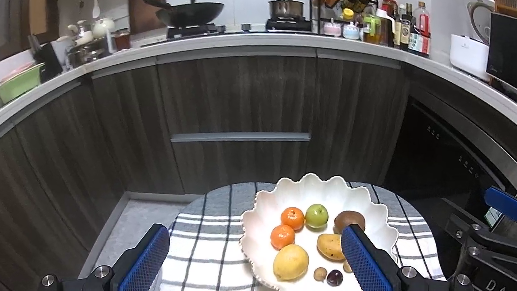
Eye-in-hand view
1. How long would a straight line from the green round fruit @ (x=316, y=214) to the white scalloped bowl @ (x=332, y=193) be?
0.08 metres.
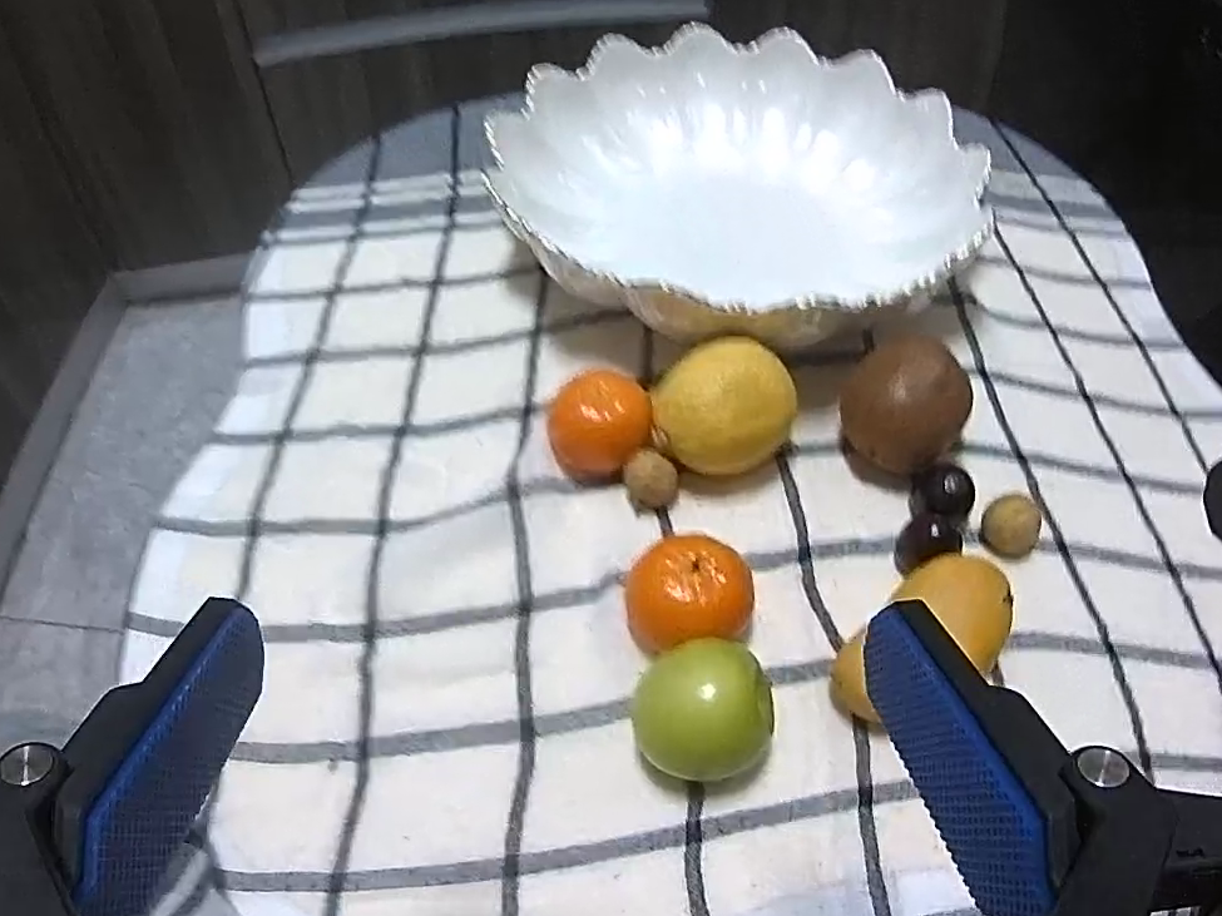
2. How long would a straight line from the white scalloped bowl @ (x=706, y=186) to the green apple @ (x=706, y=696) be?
0.34 metres.
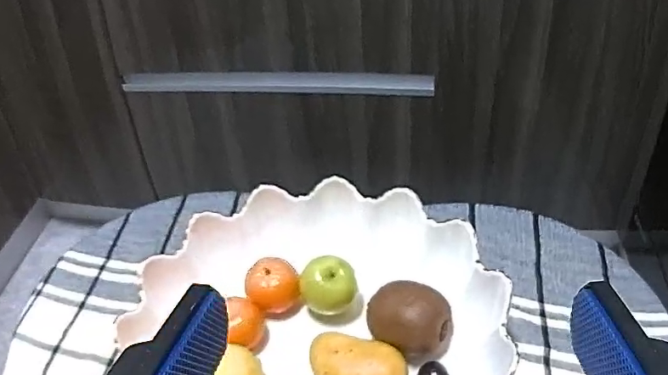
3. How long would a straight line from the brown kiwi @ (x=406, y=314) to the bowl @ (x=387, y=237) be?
0.09 metres.
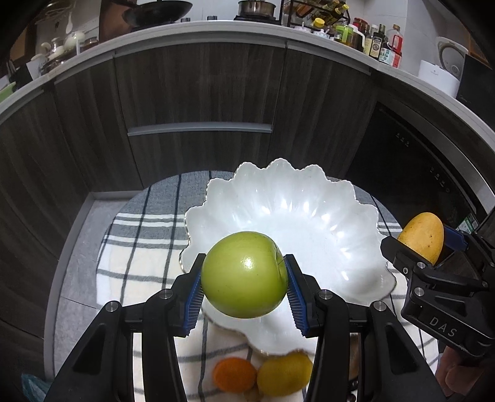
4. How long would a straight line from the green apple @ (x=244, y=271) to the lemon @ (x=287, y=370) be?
0.14 metres.
